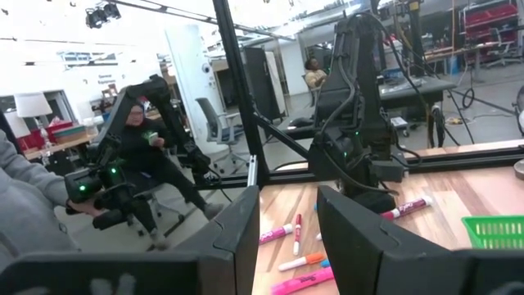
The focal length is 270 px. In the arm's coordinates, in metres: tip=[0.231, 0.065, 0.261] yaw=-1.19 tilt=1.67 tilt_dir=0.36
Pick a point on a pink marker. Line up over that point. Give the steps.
Pink marker: at (312, 279)
Spot straight below the gripper: below the image
Error right in the image ≈ 0.022 m
Error up in the image ≈ 0.256 m
Image right, in the arm's axes = (cos(yaw), sin(yaw)) = (cos(-1.19), sin(-1.19)) = (0.372, -0.928)
Image up, in the arm's axes = (-sin(yaw), cos(yaw)) = (0.928, 0.372)
Move = error right × image right + error up × image up = 0.022 × (0.372, -0.928) + 0.256 × (0.928, 0.372) = (0.246, 0.075) m
New position = tip + move = (0.231, 0.065) + (0.246, 0.075) = (0.477, 0.140) m
Length of the move = √(0.246² + 0.075²) = 0.257 m
Lined up already (within 0.02 m)? 0.257 ≥ 0.02, so no
